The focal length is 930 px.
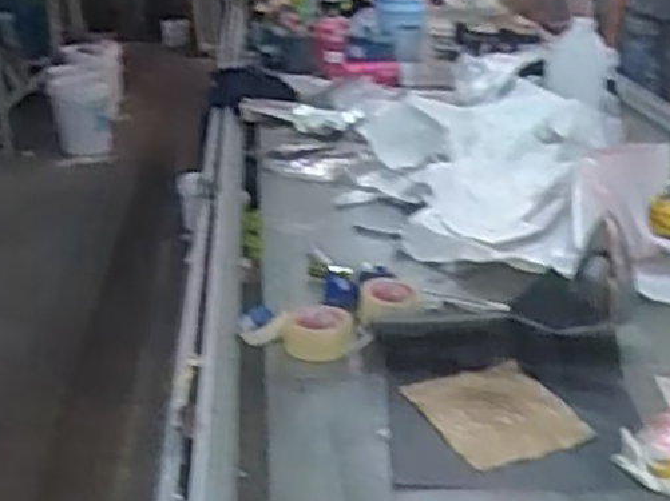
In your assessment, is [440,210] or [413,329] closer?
[413,329]

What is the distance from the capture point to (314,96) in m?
2.56

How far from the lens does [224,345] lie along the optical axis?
1.39m

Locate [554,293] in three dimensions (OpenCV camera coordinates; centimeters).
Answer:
(35.2, 6.8, 147.9)

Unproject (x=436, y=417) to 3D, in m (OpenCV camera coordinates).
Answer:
(0.139, 0.229, 1.255)

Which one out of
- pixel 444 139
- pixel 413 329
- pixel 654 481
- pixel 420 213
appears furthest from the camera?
pixel 444 139

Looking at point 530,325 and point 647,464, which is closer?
point 647,464

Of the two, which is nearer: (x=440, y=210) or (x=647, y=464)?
(x=647, y=464)

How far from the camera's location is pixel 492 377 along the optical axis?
1.31 metres

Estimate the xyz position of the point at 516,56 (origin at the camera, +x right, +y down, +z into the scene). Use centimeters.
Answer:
(49.5, -52.1, 256.6)

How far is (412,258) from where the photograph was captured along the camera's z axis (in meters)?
1.72

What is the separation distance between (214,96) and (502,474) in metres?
1.60

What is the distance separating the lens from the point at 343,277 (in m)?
1.56

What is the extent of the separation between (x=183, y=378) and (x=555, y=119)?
3.719 feet

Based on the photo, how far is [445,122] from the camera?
2158mm

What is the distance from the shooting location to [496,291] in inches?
61.70

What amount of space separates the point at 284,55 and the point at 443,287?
147.4cm

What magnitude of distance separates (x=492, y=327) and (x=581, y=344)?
13.0 cm

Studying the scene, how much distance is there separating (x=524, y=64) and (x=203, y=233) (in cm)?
111.8

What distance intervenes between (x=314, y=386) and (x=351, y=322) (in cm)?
12.9

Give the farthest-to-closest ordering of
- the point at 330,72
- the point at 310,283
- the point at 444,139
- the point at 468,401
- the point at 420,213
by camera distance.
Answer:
1. the point at 330,72
2. the point at 444,139
3. the point at 420,213
4. the point at 310,283
5. the point at 468,401

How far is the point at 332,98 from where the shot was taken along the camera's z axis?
2.49 metres

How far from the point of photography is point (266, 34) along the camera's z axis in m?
2.92
